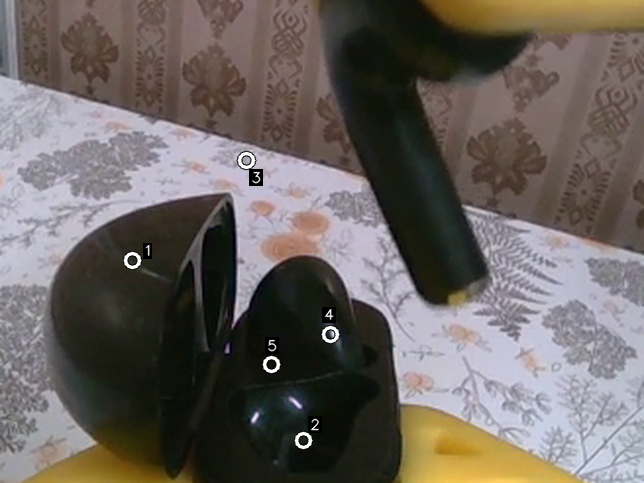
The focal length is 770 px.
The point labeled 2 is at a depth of 8.3cm.
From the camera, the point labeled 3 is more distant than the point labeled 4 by 55.7cm.
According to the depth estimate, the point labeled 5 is 8.7cm from the camera.
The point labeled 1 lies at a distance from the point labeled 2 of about 2.7cm.
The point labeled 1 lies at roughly 7.4cm from the camera.
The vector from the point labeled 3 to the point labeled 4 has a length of 56.6cm.
